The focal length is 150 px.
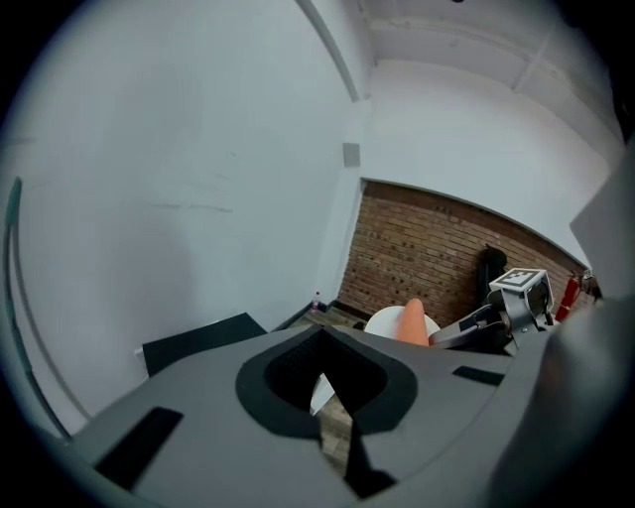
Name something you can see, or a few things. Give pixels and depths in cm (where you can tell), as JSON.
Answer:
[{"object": "plate", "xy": [385, 319]}, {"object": "carrot", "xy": [413, 322], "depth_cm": 17.2}]

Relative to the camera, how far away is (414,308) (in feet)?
0.688

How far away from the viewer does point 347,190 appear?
1247mm

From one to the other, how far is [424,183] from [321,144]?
2.876 ft

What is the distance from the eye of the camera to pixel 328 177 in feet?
3.477

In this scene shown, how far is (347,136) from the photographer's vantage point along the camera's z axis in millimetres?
1059

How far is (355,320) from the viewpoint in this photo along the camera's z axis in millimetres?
1468

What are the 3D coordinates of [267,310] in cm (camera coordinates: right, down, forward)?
(-32.3, 35.8, 86.6)

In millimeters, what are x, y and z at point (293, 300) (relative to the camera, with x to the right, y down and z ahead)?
(-206, 373, 1125)

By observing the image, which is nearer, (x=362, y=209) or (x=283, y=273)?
(x=283, y=273)

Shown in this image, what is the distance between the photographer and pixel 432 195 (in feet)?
3.722

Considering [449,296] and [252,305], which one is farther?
[449,296]

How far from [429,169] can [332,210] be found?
909 millimetres

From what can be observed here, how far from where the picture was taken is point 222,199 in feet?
1.505

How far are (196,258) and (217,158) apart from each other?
344mm

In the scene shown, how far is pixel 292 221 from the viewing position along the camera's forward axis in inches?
33.40

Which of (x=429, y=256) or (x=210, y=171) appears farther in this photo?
(x=429, y=256)

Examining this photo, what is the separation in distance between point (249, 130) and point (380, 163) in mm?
1119
